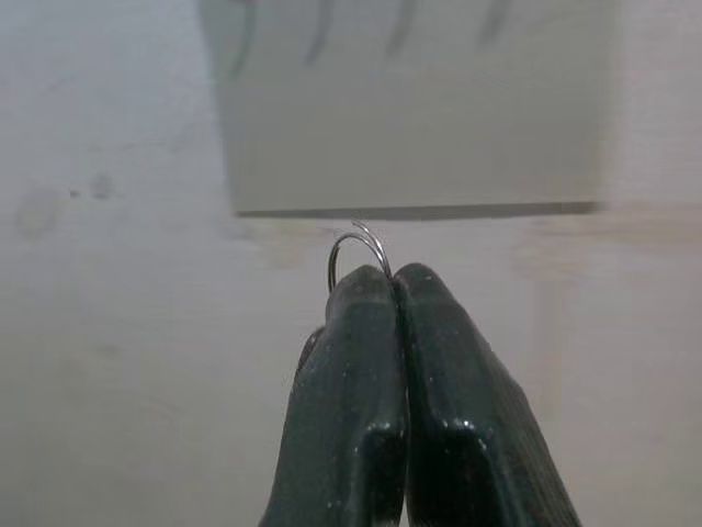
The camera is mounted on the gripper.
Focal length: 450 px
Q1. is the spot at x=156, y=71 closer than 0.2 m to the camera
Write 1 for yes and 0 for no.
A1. 0

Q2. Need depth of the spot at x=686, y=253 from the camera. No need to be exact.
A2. 0.27 m

